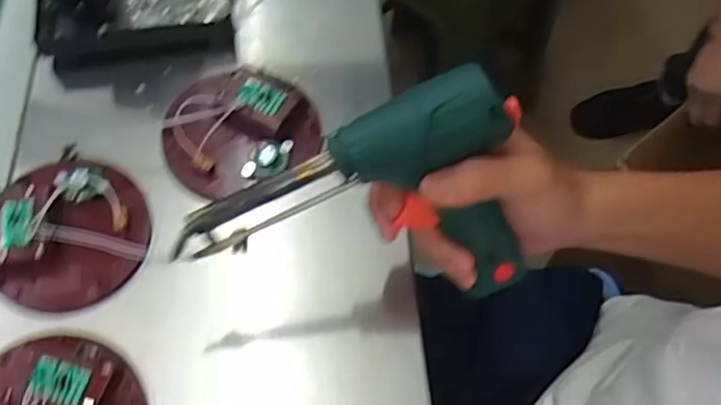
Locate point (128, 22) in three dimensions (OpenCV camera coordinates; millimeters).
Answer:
(-207, -157, 536)

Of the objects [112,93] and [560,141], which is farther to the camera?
[560,141]

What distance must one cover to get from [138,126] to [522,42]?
1.264 m

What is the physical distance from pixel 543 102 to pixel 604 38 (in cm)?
20.8

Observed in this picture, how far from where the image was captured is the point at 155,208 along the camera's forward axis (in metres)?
0.447

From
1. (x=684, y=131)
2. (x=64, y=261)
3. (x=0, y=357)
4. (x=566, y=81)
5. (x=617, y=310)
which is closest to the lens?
(x=0, y=357)

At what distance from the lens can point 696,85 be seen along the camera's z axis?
0.979 metres

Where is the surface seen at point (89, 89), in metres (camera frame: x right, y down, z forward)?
(-0.256, -0.105, 0.562)

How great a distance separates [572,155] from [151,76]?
1230mm

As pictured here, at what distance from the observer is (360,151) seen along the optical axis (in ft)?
1.033

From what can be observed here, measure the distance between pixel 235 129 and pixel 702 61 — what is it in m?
0.785

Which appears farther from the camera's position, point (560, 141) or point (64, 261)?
point (560, 141)

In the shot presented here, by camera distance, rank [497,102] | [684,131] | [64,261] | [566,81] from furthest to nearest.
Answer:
1. [566,81]
2. [684,131]
3. [64,261]
4. [497,102]

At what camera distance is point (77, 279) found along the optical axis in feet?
1.342

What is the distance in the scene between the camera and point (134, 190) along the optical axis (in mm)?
449

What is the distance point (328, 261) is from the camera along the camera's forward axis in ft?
1.740

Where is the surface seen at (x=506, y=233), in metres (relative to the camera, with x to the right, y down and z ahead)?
(0.083, 0.019, 0.363)

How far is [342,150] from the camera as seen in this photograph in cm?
31.6

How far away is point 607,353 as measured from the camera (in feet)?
1.536

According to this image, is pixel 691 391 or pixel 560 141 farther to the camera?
pixel 560 141

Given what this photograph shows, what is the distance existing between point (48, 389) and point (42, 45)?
310mm

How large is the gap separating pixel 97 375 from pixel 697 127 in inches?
36.63

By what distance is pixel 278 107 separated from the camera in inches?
18.99
